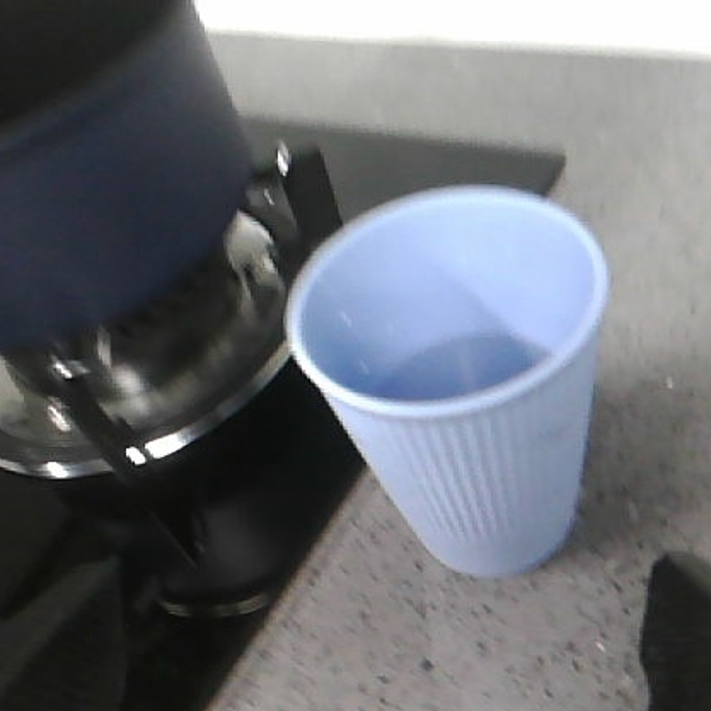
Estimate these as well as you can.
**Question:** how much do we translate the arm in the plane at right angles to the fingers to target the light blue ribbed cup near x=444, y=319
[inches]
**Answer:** The offset is 0.7 inches right and 0.0 inches up.

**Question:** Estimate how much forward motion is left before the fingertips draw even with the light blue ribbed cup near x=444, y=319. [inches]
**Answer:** 6.1 inches from the fingertips.

